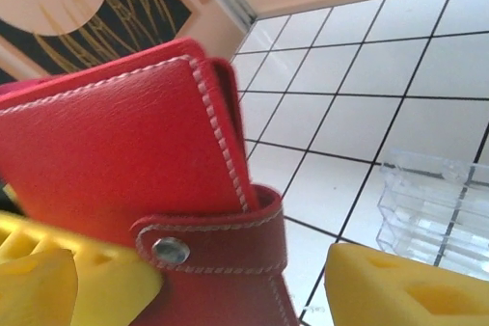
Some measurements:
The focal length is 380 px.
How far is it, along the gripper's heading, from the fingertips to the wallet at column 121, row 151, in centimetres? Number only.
1.4
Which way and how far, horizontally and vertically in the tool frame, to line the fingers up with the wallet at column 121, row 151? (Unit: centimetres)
left: 1.9, up: 2.4
